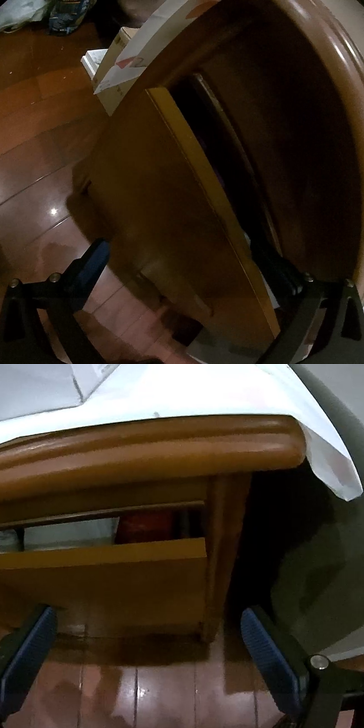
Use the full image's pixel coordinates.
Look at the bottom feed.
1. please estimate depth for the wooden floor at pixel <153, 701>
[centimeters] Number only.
45
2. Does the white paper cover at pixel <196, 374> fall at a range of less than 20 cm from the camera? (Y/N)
Y
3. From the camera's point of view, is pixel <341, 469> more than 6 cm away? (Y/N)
Y
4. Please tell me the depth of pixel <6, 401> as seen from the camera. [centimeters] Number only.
11
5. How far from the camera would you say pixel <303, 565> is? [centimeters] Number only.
30
